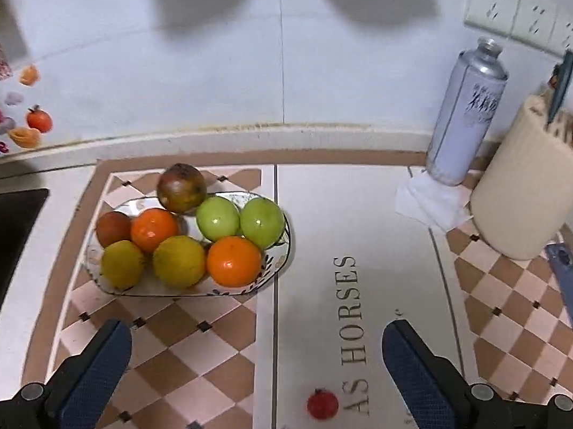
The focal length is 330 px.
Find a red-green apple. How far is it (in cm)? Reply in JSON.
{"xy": [181, 187], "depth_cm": 39.9}
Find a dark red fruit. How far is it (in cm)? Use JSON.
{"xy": [113, 227], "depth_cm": 40.0}
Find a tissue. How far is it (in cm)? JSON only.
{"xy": [431, 199], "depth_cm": 45.1}
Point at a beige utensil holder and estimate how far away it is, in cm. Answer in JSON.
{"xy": [535, 188], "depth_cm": 30.4}
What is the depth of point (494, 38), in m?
0.335
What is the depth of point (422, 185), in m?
0.475
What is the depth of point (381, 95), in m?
0.459
